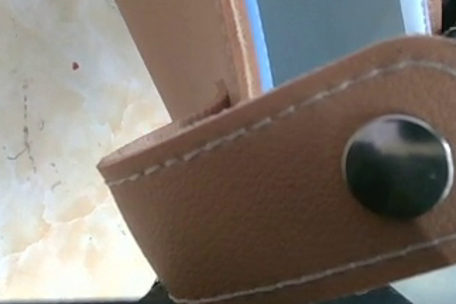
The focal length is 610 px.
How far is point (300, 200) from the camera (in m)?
0.065
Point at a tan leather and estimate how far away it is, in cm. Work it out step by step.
Position in the image: (261, 241)
Opposite edges: (294, 83), (375, 288)
Span in pixels = √((375 - 294)² + (288 - 83)²) = 220 px
Actual span ≈ 2.4 cm
Depth = focal length · actual span / span in pixels = 610 · 2.4 / 220 = 6.7 cm
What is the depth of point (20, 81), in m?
0.225
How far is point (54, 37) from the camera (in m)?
0.240
